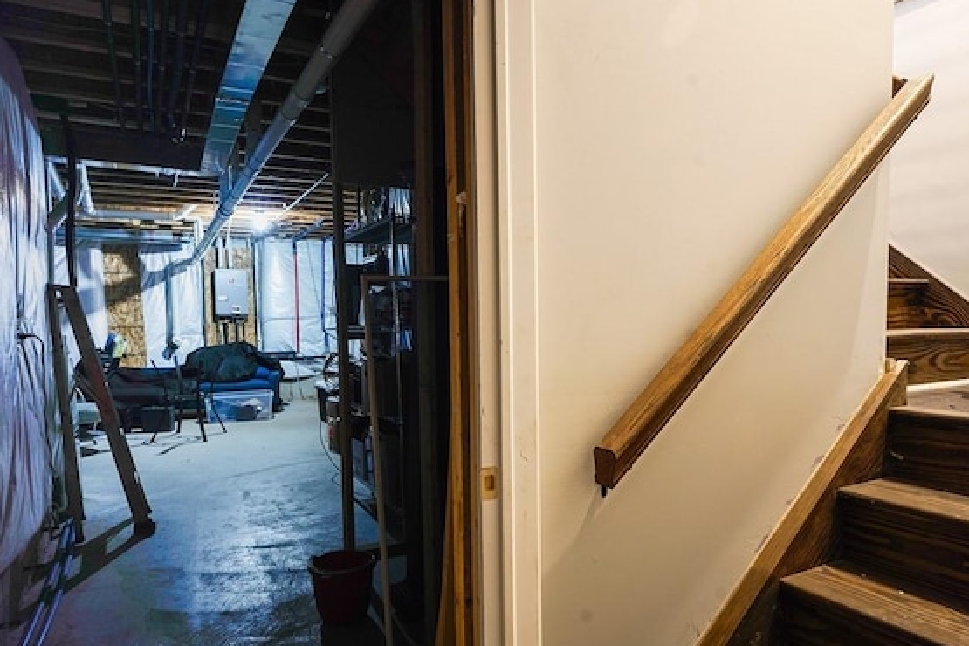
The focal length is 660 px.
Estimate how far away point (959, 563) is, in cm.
173.4
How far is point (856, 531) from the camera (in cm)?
191.3
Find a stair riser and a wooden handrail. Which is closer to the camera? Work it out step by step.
Stair riser: pixel (943, 358), depth ≈ 271.6 cm
Wooden handrail: pixel (755, 288), depth ≈ 168.3 cm
Comparison: 168.3 < 271.6
Closer: wooden handrail
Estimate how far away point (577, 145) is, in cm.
161.2
